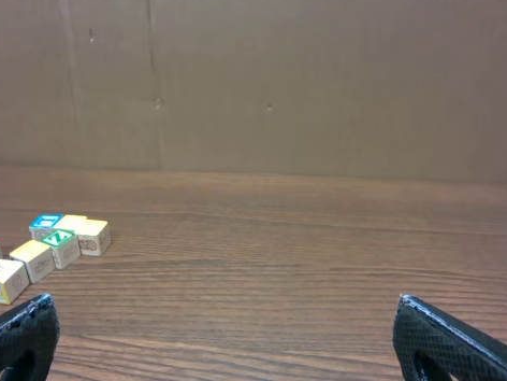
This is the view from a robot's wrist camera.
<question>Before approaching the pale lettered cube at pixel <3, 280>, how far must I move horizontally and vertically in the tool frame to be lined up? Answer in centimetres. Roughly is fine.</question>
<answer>left 21 / down 15</answer>
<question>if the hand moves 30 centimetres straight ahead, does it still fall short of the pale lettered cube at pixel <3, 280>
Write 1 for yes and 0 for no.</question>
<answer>0</answer>
